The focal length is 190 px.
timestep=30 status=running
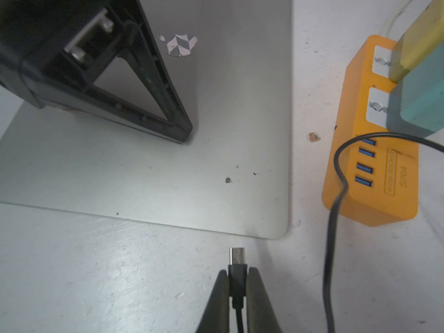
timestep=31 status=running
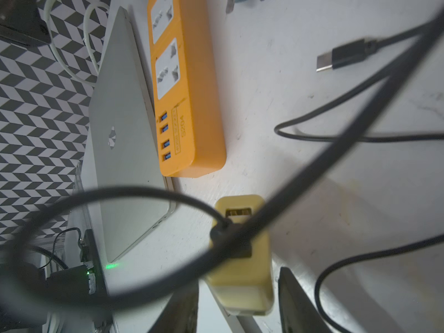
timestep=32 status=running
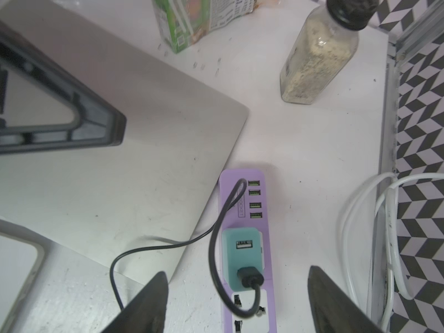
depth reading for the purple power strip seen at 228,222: 18.8cm
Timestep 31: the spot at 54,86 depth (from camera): 42.6cm
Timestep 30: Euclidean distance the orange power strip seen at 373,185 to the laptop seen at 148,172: 15.9cm
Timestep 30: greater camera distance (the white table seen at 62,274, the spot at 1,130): the spot at 1,130
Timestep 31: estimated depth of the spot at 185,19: 14.1cm
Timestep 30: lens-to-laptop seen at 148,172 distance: 14.4cm
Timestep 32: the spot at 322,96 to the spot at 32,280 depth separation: 12.3cm
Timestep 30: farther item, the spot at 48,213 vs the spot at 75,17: the spot at 48,213
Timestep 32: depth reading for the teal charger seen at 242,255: 16.0cm
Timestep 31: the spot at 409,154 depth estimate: 7.5cm
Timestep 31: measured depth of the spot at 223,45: 14.9cm
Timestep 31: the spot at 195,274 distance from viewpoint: 8.4cm
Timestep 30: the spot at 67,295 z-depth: 11.9cm
